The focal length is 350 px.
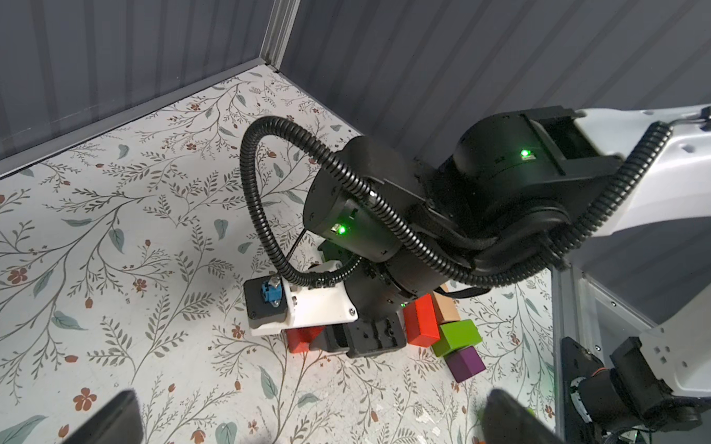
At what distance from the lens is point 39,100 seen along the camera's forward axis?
36.6 centimetres

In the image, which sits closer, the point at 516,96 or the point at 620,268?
the point at 516,96

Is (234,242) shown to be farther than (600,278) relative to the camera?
No

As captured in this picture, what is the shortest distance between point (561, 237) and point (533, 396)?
388 mm

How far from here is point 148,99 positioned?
0.530m

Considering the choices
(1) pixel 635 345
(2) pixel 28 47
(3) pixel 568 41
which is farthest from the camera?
(3) pixel 568 41

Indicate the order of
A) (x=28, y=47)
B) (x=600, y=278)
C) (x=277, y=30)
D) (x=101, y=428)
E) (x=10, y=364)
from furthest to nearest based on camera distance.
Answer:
(x=600, y=278) → (x=277, y=30) → (x=28, y=47) → (x=10, y=364) → (x=101, y=428)

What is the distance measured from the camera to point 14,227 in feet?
1.029

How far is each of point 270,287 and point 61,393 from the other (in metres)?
0.197

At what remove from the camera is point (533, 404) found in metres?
0.510

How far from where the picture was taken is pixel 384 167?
0.691ft

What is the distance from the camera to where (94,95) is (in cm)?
43.1

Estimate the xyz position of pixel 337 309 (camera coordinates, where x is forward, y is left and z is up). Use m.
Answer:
(0.294, 0.017, -0.068)

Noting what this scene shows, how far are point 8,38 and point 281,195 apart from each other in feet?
1.135

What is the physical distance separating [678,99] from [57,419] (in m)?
0.852

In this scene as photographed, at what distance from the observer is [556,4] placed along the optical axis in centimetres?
57.5

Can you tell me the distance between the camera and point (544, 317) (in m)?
0.635

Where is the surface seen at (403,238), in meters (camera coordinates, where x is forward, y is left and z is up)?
(0.214, -0.027, -0.009)

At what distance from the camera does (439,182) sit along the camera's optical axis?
239 millimetres

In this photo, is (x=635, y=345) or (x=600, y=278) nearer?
(x=635, y=345)

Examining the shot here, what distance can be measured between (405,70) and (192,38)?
400 millimetres

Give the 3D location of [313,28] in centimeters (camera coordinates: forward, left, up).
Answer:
(72.5, 9.2, 38.6)

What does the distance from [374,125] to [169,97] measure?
1.408 ft
